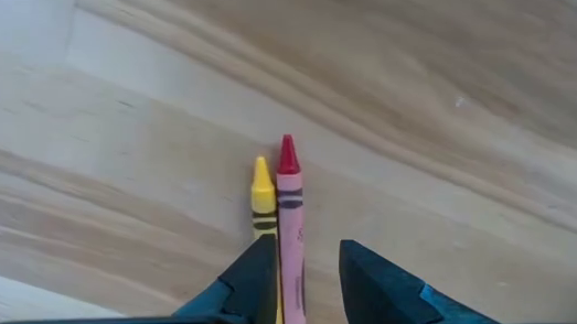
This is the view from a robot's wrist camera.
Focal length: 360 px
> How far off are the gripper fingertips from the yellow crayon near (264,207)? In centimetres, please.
2.4 cm
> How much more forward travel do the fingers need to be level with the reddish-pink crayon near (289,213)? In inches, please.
0.6 in
